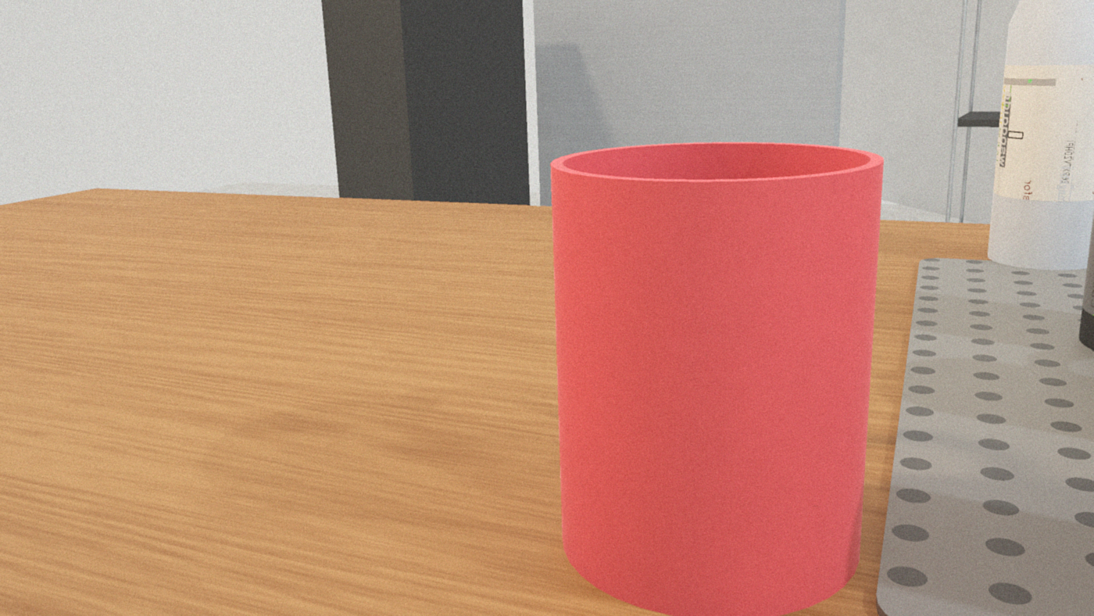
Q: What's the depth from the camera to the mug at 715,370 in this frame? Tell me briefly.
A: Estimated at 21.6cm.
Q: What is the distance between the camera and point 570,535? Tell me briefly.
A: Looks like 25.7cm.
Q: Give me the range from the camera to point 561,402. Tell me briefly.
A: Maybe 25.3cm.
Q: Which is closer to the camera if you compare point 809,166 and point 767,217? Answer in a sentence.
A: The closer one is point 767,217.
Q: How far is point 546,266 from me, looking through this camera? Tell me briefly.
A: Somewhere near 61.4cm.
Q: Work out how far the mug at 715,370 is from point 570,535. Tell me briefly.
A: Roughly 7.1cm.
